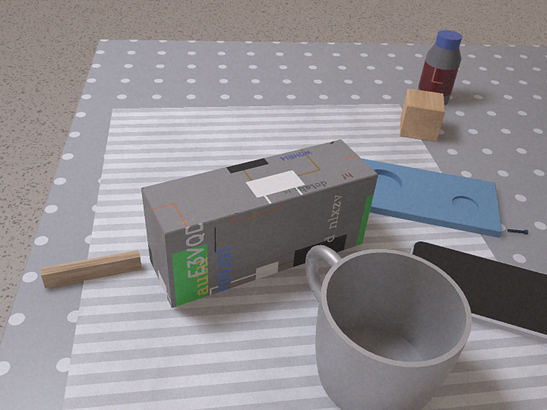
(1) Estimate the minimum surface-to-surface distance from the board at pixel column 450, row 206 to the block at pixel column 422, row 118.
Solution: 0.07 metres
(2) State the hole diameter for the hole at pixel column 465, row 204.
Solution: 0.03 metres
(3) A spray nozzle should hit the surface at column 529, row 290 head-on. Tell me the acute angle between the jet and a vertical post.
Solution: 0 degrees
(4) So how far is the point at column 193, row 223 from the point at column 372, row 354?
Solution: 0.15 metres
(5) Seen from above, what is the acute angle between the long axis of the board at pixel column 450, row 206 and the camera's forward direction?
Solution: 80 degrees
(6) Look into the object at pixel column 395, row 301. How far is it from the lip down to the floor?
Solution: 0.07 metres
